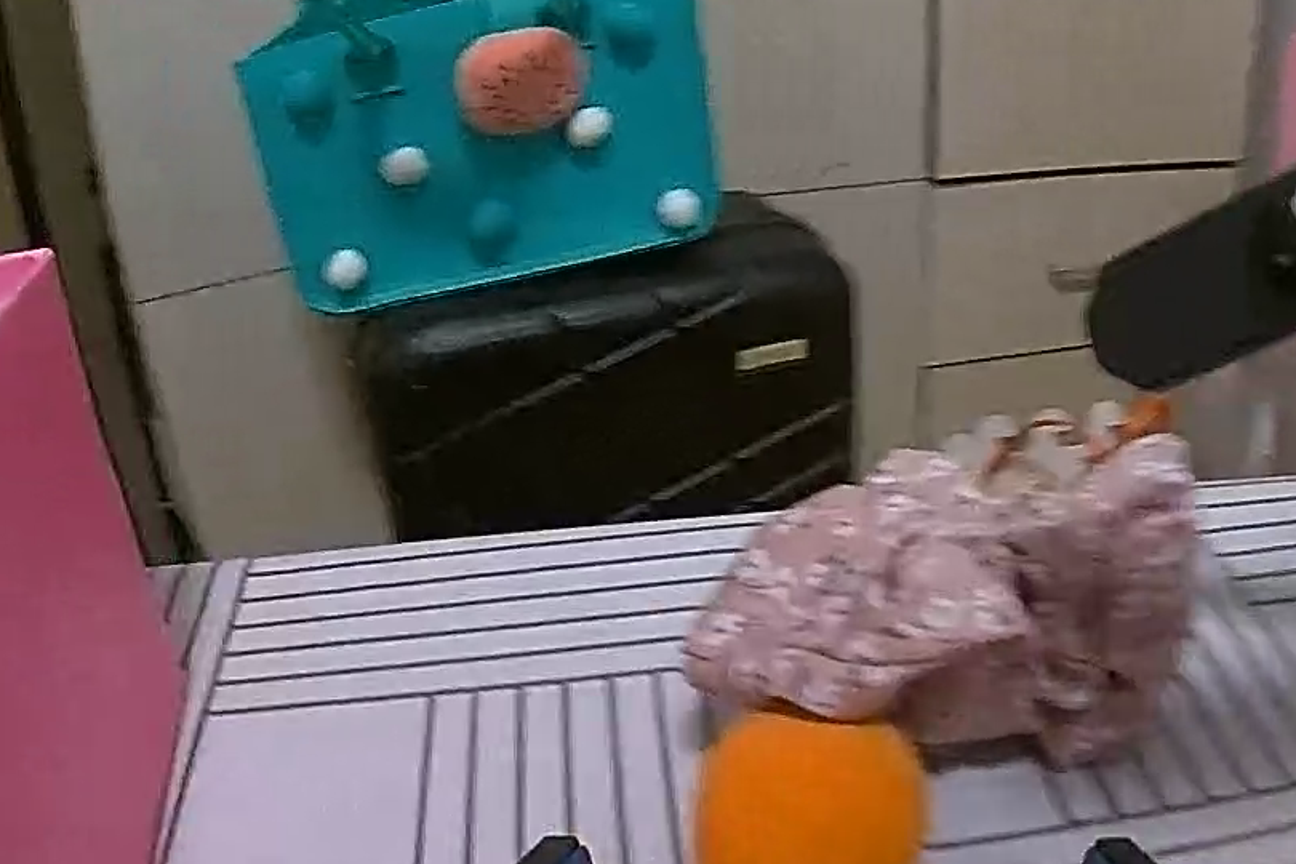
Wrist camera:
Prompt: When grasped by the same hand, would the orange teardrop sponge stick out further from the fingers than the teal bag at pixel (487, 111)?
Response: no

Prompt: If the ratio of the length of the orange teardrop sponge to the length of the teal bag at pixel (487, 111) were reported as greater than 1, would that be an error?
Response: yes

